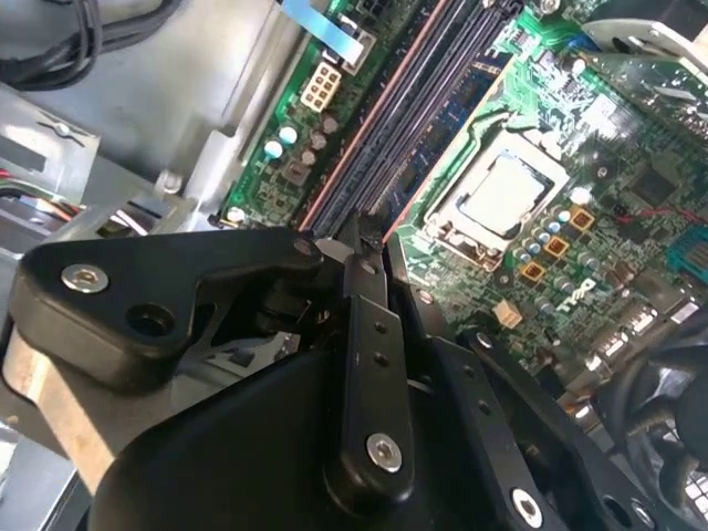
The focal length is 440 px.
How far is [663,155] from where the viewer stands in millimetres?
219

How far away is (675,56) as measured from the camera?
135 mm

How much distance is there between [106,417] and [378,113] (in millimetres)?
166

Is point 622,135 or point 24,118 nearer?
point 24,118

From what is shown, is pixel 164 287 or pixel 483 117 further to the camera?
pixel 483 117

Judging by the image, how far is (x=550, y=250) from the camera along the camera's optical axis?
0.237 meters

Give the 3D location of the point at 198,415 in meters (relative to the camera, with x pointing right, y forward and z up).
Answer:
(-0.022, 0.063, -0.022)

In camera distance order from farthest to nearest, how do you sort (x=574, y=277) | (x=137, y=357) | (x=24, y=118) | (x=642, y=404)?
1. (x=574, y=277)
2. (x=642, y=404)
3. (x=24, y=118)
4. (x=137, y=357)

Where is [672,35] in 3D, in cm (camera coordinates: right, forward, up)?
(9.6, 13.1, 6.9)

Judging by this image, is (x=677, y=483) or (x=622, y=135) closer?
(x=677, y=483)

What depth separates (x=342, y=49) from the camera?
172 mm

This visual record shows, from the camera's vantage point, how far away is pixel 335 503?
0.060 meters

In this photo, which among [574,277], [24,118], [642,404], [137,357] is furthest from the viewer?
[574,277]

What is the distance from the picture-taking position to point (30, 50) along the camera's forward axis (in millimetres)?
202

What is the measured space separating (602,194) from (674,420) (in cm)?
11.4

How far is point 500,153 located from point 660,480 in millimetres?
163

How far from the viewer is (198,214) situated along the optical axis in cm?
23.6

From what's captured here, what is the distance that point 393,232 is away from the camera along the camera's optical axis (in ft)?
0.522

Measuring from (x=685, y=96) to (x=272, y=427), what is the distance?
178mm

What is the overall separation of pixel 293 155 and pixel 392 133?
0.048 meters

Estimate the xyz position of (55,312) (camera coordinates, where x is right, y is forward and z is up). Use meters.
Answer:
(-0.043, 0.063, -0.007)

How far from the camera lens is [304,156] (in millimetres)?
203

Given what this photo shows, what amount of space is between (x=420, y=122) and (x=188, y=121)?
117mm
